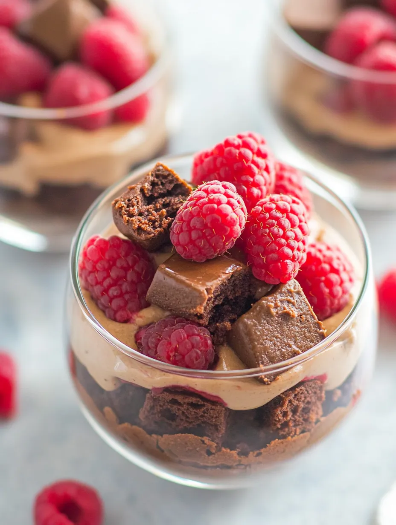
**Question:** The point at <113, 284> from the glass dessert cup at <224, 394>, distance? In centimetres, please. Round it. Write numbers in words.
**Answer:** five centimetres

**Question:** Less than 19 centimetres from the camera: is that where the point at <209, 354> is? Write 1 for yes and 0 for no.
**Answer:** 0

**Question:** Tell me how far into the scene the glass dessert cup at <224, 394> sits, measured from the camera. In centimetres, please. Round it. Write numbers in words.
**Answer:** twenty-five centimetres

